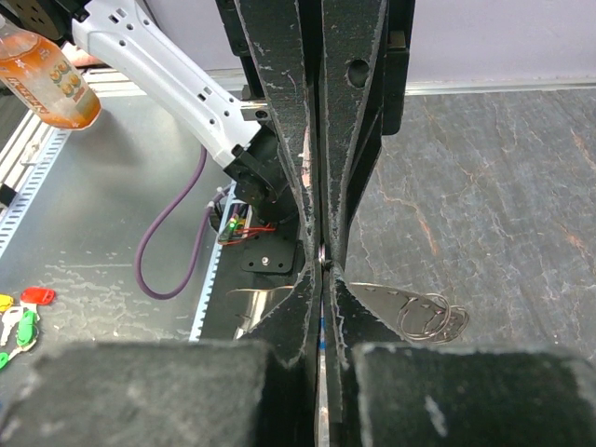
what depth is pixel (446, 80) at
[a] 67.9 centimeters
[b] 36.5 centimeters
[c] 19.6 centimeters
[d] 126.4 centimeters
[a]
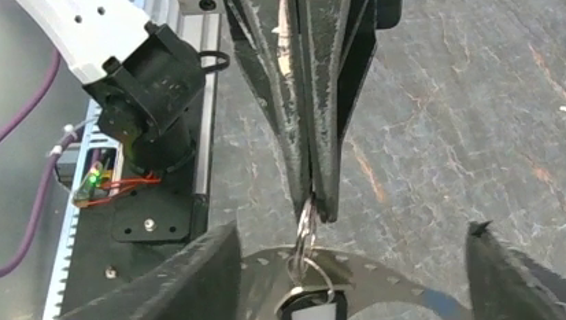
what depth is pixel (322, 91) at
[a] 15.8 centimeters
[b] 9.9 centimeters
[a]
